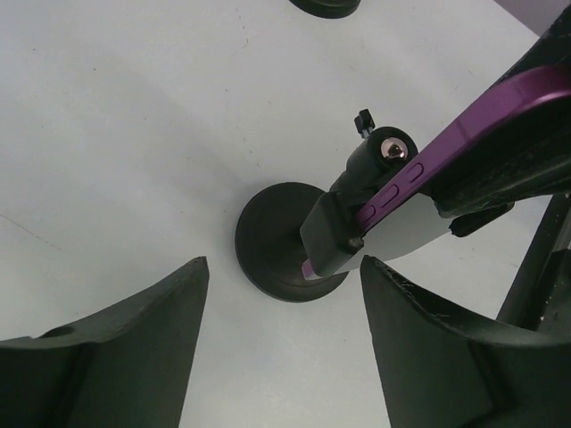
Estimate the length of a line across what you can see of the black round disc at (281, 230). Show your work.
Physical size ≈ 10.9 cm
Edges: (269, 187), (301, 300)
Size in pixels = √((301 − 269)² + (300 − 187)²) = 117 px
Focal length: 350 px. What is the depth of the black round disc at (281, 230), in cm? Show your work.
Depth = focal length × physical size ÷ size in pixels = 350 × 10.9 ÷ 117 = 32.6 cm
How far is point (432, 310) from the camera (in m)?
0.087
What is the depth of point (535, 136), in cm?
8.2
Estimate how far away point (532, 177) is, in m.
0.088
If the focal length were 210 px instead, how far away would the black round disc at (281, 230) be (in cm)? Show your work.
Depth = focal length × physical size ÷ size in pixels = 210 × 10.9 ÷ 117 = 19.6 cm
